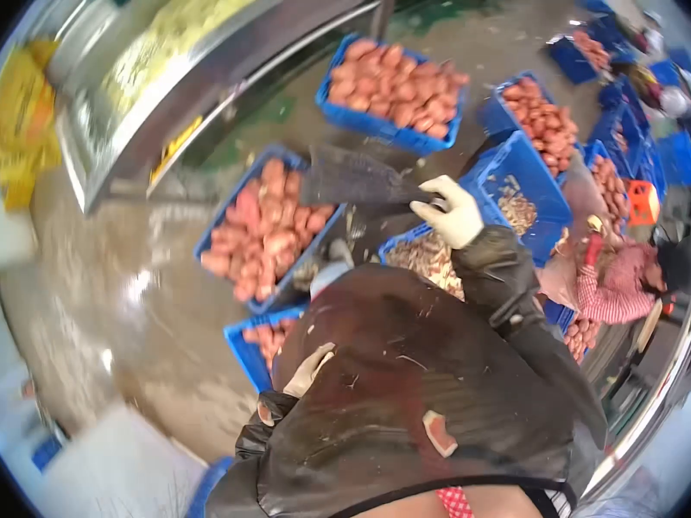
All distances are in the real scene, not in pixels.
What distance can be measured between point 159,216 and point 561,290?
6.699 ft

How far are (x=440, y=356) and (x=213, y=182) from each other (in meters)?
1.340

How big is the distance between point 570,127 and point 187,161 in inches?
81.74

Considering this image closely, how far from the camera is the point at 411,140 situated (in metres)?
0.996

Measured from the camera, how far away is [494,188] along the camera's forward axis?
120.5 centimetres

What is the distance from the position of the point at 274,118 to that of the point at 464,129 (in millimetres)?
1006

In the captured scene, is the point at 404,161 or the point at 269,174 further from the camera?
the point at 404,161

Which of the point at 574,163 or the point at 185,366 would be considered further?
the point at 185,366

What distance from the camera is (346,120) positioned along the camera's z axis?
3.355 feet

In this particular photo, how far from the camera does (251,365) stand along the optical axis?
1.079 m

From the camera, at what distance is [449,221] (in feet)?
1.117

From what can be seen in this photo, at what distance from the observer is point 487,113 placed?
1140 mm

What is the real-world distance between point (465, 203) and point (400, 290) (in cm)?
26.6

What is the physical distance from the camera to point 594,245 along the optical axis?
753mm

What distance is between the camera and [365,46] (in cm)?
84.2

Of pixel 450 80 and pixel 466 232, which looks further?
pixel 450 80

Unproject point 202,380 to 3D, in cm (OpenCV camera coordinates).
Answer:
(-90.1, 76.2, 135.4)

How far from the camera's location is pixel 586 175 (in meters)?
0.905

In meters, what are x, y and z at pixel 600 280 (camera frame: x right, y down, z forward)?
(1.126, 0.104, 0.757)

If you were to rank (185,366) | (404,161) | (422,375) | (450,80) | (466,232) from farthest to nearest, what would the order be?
(185,366)
(404,161)
(450,80)
(466,232)
(422,375)

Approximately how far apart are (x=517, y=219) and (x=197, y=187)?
5.732 feet

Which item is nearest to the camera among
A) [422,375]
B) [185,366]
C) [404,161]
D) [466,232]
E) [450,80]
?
[422,375]

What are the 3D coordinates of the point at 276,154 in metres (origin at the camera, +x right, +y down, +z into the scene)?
(-0.260, -0.389, 0.908)
